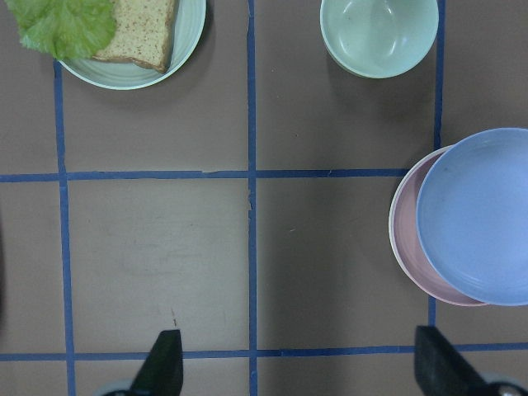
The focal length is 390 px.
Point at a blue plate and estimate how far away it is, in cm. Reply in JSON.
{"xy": [472, 204], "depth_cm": 49.7}
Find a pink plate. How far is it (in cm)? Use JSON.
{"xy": [413, 261], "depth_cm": 50.2}
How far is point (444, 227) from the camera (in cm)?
49.3
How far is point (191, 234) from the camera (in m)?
0.506
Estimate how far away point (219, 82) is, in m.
0.485
